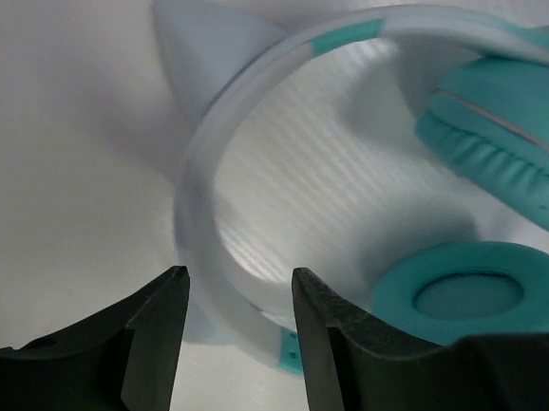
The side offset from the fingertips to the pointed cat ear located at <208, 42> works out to 1.2 cm to the left.
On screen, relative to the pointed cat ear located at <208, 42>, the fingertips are lower.
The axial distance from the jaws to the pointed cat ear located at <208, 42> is 7.4 cm.
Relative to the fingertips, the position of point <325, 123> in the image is higher.
